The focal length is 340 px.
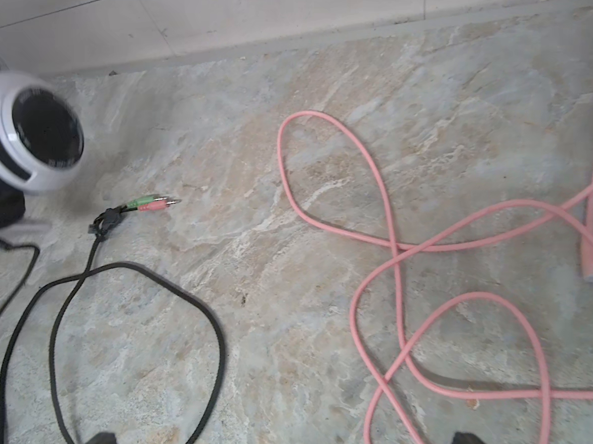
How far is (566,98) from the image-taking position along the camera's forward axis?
27.4 centimetres

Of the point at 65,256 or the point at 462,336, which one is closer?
the point at 462,336

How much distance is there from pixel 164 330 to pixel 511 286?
0.275 metres

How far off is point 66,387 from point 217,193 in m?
0.227

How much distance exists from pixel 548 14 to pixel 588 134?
116 millimetres

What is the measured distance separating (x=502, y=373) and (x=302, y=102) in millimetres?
279

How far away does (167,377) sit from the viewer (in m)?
0.276

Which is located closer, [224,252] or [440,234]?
[440,234]

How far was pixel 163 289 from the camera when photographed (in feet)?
1.040

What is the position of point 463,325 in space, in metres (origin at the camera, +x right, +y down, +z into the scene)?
(0.110, 0.065, 0.226)

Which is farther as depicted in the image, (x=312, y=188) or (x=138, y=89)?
(x=138, y=89)

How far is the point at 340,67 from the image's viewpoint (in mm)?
365

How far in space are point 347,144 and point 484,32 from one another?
148mm

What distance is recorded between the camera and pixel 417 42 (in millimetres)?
345

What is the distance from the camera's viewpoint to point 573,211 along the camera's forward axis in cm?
23.8

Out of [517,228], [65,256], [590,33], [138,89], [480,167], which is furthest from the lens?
[138,89]

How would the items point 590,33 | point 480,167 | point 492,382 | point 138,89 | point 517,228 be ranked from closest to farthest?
point 492,382 → point 517,228 → point 480,167 → point 590,33 → point 138,89

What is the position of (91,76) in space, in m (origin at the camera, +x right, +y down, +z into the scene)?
(-0.329, -0.214, 0.555)

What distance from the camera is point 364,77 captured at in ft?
1.143

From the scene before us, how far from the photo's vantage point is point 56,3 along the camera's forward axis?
1.589 ft

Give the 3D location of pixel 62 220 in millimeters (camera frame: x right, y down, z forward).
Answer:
(-290, 0, 410)

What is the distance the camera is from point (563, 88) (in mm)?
279

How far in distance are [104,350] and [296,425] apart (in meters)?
0.201
